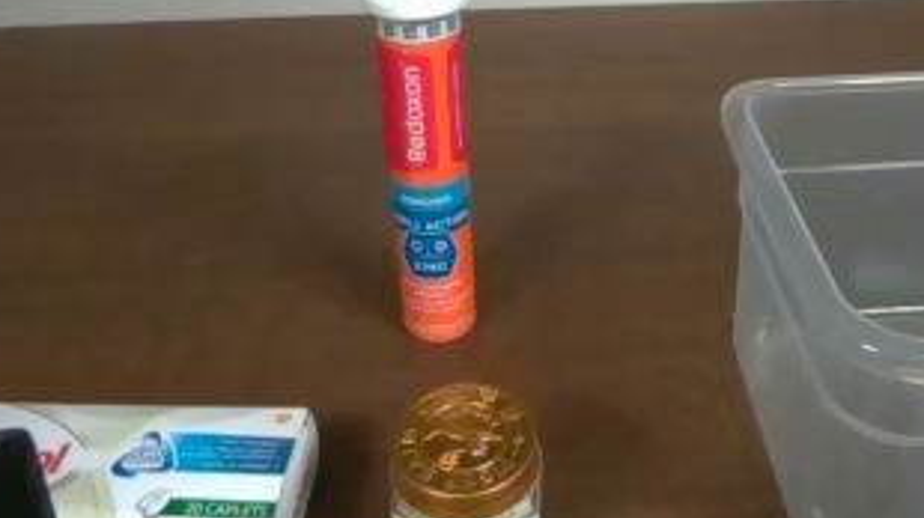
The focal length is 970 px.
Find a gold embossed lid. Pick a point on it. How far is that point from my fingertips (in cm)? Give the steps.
Where the fingertips would meet: pixel (518, 478), depth ≈ 9.5 cm
Gold embossed lid: pixel (469, 462), depth ≈ 24.5 cm
Ahead = object depth − fingertip depth = 24.5 − 9.5 = 15.0 cm
Right of the fingertips ≈ -1.4 cm
Down from the fingertips ≈ 4.9 cm
Straight-line distance = √(ahead² + right² + down²) = √(15.0² + (-1.4)² + 4.9²) = 15.8 cm
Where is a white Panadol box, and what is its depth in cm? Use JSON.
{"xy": [177, 480], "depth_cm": 26.6}
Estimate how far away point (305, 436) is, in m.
0.283
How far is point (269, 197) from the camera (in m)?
0.442
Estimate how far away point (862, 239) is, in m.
0.346
